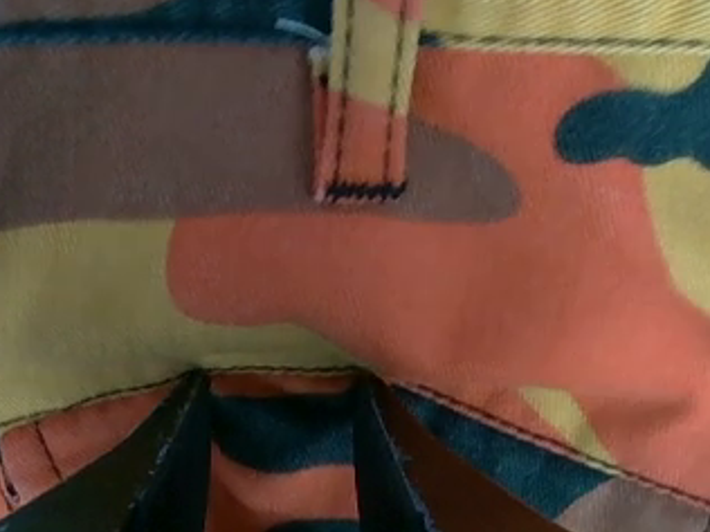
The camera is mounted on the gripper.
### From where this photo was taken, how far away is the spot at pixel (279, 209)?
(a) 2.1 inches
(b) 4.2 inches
(b)

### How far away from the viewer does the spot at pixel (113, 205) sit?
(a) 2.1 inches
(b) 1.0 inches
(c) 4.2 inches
(c)

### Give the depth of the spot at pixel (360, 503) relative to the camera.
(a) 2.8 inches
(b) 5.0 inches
(b)

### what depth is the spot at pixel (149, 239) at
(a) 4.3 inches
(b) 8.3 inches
(a)

